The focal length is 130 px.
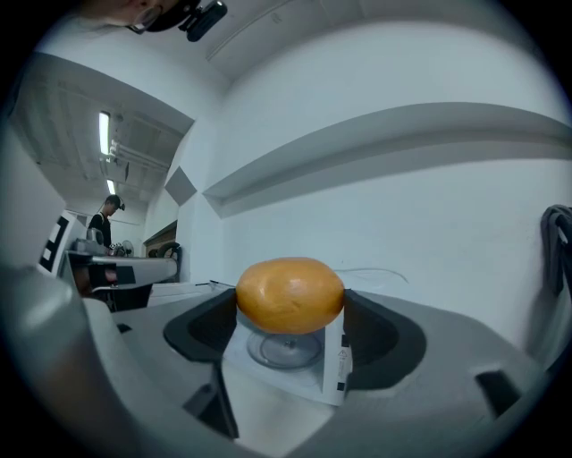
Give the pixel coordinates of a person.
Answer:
[107, 215]

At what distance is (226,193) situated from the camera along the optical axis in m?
0.84

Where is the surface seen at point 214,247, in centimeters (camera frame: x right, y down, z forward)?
(-47.4, 14.5, 81.2)

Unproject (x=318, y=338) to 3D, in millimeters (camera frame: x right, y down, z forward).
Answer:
(95, 348, 336)

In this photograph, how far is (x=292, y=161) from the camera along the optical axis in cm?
57.7

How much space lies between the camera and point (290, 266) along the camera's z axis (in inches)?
3.40

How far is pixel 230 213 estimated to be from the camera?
839 mm

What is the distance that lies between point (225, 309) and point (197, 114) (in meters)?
1.46

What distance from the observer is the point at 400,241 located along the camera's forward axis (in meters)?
0.37

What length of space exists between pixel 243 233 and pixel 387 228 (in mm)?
685

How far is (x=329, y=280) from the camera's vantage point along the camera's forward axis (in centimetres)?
8.3

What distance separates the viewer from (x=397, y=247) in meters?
0.37

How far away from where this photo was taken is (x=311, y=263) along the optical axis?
9.1cm

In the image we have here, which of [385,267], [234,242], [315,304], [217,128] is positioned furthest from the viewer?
[217,128]

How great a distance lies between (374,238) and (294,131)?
49.1 centimetres

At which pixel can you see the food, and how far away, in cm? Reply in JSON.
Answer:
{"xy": [290, 292], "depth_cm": 7.4}

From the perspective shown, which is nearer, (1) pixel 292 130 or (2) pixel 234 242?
(1) pixel 292 130

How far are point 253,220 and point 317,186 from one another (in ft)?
1.24

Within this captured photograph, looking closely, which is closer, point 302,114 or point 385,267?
point 385,267
